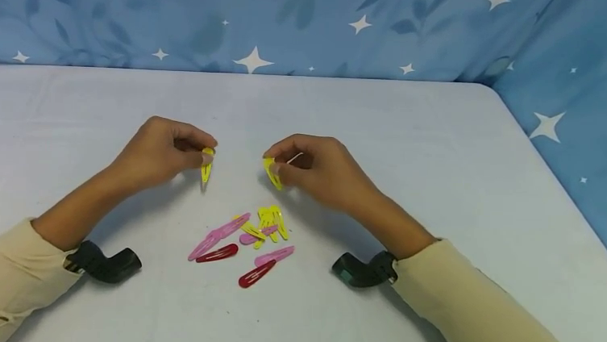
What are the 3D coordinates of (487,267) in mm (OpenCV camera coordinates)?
(196, 116, 471)

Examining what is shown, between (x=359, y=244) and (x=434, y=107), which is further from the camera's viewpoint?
(x=434, y=107)

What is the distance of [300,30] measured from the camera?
1.779 ft

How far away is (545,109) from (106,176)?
0.613 metres

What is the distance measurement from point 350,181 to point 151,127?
0.686 feet

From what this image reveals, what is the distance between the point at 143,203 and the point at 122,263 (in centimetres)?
10.1

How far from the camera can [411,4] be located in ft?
1.791

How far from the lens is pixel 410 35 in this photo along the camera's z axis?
1.967 ft

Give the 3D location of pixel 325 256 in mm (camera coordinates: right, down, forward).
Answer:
(22, 104, 434)

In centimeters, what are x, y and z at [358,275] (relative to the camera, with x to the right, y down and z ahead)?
(5.3, 11.7, 40.6)

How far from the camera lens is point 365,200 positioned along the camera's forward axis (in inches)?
15.08

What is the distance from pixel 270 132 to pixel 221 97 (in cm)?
10.6

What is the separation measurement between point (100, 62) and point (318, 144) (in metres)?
0.378

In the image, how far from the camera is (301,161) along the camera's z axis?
0.464 m

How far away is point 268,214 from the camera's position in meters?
0.447

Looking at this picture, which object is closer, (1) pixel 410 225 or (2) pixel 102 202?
(2) pixel 102 202

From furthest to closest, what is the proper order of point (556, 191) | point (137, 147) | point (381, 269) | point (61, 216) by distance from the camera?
point (556, 191), point (381, 269), point (137, 147), point (61, 216)

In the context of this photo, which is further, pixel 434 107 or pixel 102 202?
pixel 434 107

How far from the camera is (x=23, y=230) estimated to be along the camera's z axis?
0.286m

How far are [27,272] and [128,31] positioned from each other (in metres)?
0.382

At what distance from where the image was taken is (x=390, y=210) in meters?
0.388

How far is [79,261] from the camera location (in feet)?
1.048

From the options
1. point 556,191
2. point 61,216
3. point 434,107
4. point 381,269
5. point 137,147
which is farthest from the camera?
point 434,107
